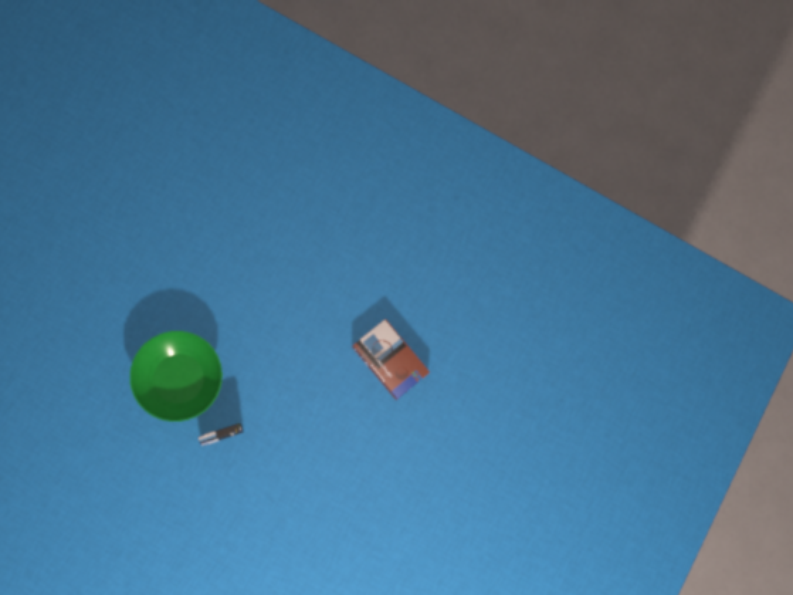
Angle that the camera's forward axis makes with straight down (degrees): 15
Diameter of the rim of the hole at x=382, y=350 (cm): 2.7
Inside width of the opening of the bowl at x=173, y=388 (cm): 11.0
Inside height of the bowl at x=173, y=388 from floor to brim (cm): 2.4
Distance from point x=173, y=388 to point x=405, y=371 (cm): 29.5
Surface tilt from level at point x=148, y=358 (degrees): 44
